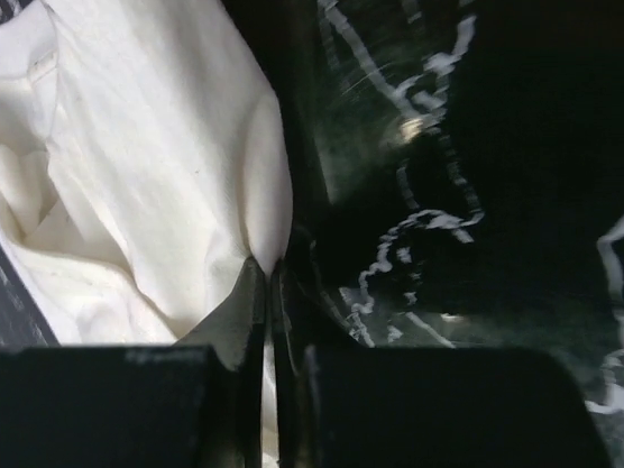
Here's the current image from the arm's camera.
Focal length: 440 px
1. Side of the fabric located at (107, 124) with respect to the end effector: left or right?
Left.
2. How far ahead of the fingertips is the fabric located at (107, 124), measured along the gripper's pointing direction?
1.4 in.
